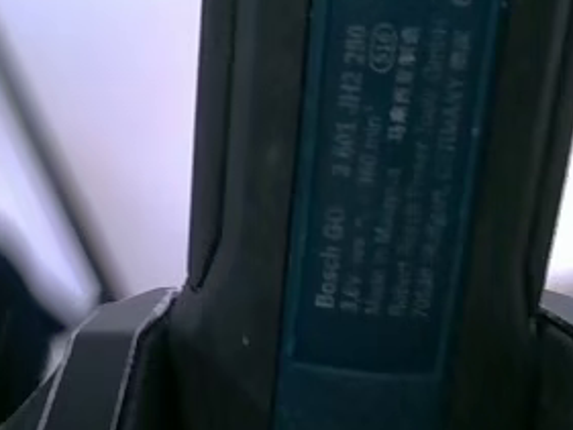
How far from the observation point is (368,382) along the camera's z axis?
0.224 ft

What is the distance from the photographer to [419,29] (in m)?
0.06

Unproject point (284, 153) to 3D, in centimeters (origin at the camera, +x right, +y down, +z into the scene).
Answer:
(0.0, -0.5, 6.6)

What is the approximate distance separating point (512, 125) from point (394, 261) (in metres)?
0.01

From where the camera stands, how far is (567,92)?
6.8 cm

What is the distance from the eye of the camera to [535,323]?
7.7cm

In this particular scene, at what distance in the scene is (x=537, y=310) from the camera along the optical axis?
77mm

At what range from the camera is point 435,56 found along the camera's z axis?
63mm

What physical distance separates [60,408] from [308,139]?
31 millimetres

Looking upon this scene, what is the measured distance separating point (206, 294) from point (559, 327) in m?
0.03

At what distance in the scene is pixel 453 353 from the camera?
0.229 feet

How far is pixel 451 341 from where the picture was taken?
0.07 m

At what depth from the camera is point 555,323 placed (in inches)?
3.07

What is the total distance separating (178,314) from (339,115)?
0.092 feet

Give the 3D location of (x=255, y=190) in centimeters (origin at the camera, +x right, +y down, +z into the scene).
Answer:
(-0.3, -0.2, 6.8)

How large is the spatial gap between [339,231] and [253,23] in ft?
0.06

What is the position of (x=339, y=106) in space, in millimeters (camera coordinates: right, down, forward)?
(4, -8, 64)

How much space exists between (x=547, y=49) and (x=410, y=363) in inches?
1.10
